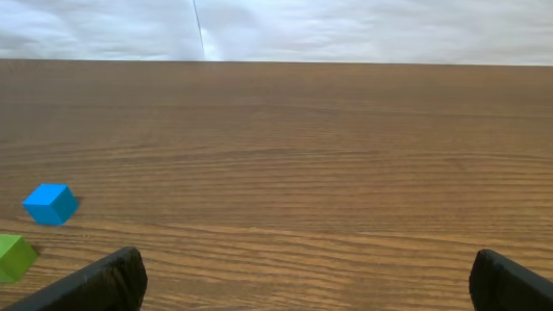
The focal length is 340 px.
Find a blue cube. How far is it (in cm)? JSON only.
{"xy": [51, 202], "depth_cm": 30.0}
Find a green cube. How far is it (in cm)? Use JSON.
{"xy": [5, 256], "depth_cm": 25.2}
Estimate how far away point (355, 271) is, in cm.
27.0
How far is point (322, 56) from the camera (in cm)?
59.3
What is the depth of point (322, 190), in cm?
34.4
